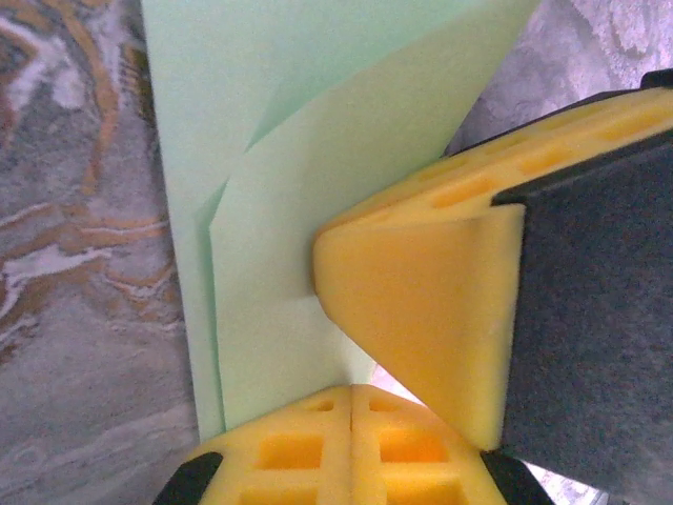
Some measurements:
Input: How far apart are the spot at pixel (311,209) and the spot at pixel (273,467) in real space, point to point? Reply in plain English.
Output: Looks like 44 millimetres.
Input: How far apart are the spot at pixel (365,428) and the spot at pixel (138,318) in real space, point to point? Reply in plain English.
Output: Looks like 41 millimetres.
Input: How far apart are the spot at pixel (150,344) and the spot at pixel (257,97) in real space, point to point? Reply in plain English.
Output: Looks like 42 millimetres.
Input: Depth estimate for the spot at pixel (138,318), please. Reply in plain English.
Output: That's 61 millimetres.
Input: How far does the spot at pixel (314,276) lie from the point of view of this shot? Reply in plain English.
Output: 77 millimetres or so.
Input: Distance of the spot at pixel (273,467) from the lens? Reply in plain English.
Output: About 67 millimetres from the camera.
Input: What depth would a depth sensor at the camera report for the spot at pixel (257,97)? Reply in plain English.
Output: About 64 millimetres from the camera.
